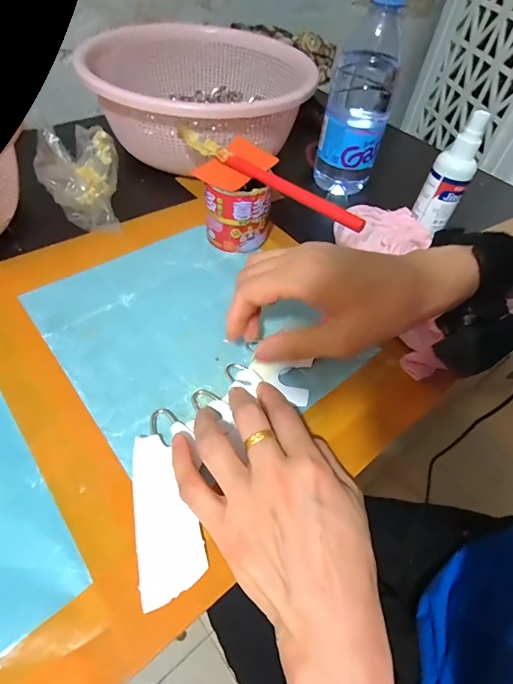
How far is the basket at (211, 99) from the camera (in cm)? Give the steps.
Edge pixels: (74, 69), (317, 69)
Physical span ≈ 31.5 cm
Span in the image = 317 - 74 = 243 px
Focal length ≈ 370 px
Depth = focal length × physical span / span in the image = 370 × 31.5 / 243 = 48.0 cm
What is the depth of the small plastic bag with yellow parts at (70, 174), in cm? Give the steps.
Edge pixels: (79, 125), (79, 227)
Physical span ≈ 10.6 cm
Span in the image = 227 - 125 = 102 px
Depth = focal length × physical span / span in the image = 370 × 10.6 / 102 = 38.5 cm
